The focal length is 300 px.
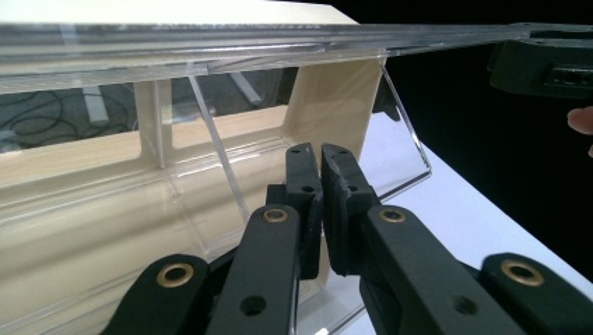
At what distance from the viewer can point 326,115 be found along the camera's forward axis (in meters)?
0.258

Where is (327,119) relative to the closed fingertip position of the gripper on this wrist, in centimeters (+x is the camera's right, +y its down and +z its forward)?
(1.7, -4.3, 14.6)

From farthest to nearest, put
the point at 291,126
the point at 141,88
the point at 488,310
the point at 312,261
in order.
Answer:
1. the point at 291,126
2. the point at 141,88
3. the point at 312,261
4. the point at 488,310

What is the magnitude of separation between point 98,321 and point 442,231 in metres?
0.424

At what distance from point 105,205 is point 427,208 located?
423 millimetres

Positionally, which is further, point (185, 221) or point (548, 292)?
point (185, 221)

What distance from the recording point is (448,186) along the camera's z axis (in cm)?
51.1

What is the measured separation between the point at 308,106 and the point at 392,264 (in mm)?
226

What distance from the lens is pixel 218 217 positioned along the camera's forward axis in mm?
219

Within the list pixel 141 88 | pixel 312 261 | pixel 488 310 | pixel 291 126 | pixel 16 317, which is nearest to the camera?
pixel 488 310

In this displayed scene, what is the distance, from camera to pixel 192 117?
23.7cm

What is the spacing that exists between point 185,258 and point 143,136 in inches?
7.21

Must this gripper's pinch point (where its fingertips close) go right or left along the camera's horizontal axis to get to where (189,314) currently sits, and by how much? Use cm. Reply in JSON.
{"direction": "left", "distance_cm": 2.8}

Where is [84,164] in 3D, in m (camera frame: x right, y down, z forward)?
(-0.147, -0.003, 0.209)

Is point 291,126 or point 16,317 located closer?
point 16,317

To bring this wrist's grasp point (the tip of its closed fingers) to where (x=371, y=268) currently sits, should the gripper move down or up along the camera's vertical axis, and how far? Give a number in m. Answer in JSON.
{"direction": "down", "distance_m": 0.023}

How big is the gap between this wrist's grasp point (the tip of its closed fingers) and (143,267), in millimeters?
138

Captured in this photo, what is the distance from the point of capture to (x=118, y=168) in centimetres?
21.8

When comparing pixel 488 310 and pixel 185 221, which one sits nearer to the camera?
pixel 488 310

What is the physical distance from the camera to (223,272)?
0.068 meters

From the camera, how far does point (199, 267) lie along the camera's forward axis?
0.060 m

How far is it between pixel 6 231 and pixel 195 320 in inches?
7.75

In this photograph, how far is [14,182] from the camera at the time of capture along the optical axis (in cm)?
19.0

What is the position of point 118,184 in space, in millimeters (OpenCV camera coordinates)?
(-127, 12, 215)

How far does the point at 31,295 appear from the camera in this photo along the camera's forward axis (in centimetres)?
16.0

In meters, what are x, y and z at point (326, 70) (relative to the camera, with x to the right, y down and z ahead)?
(0.024, -0.079, 0.246)

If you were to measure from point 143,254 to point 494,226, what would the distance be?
48.8 cm
